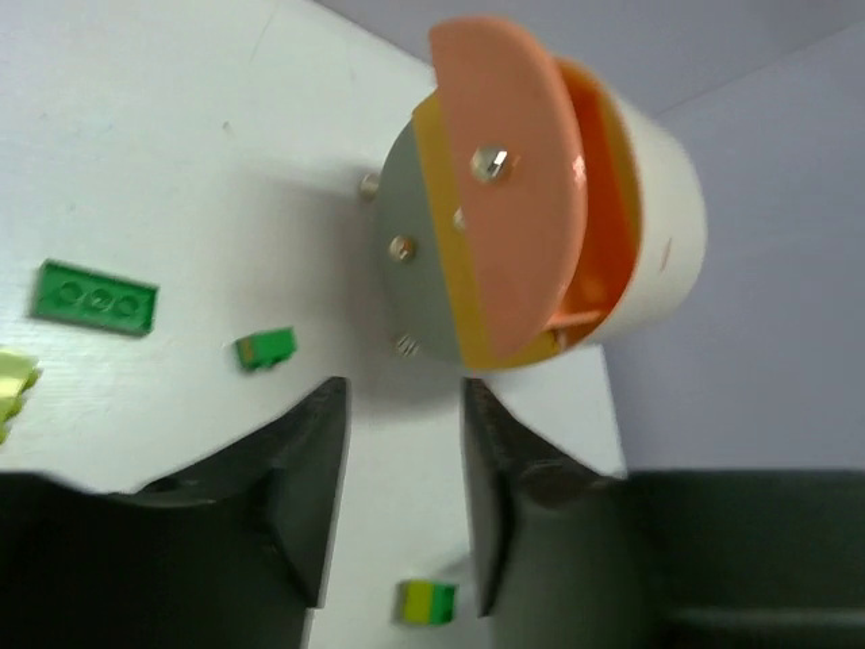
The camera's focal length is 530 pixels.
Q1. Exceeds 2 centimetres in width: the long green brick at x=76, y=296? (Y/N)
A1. Y

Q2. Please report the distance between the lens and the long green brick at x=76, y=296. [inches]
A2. 12.4

